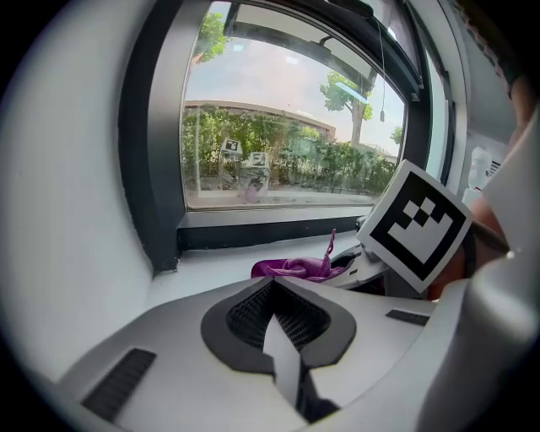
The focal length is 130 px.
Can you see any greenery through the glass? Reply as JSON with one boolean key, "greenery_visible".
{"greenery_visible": true}

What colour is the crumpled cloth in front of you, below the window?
The crumpled cloth is purple.

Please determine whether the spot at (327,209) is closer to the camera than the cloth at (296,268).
No.

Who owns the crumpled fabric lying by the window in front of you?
Can't tell from the photo.

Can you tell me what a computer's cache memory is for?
Cache memory keeps frequently used data close to the processor so it can be reached faster.

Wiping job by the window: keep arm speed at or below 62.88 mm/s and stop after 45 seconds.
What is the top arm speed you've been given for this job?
My arm speed must not exceed 62.88 mm/s.

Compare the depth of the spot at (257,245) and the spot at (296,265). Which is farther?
spot at (257,245)

